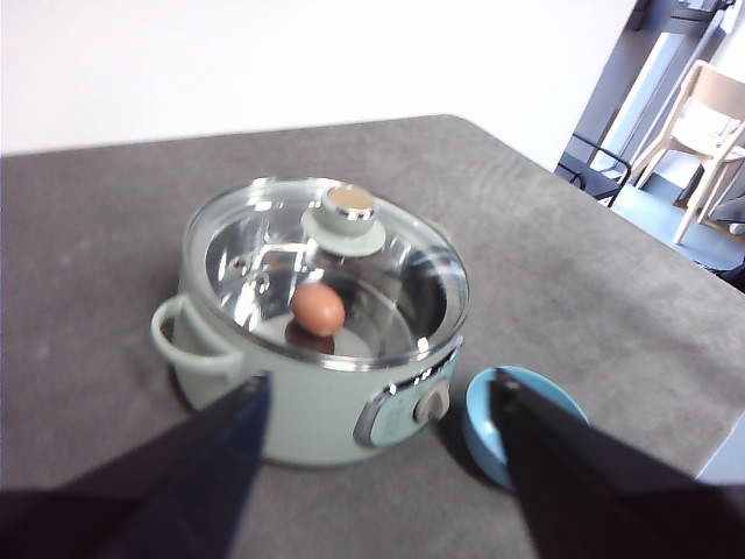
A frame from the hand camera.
Q: Suppose the lid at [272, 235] gets the label 'smaller item' and the brown egg at [317, 305] gets 'larger item'. Is that labeling mistaken?
a. yes
b. no
A: a
Q: A case fits the brown egg at [317, 305] snugly. Would there be room to spare if the lid were put in it instead?
a. yes
b. no
A: b
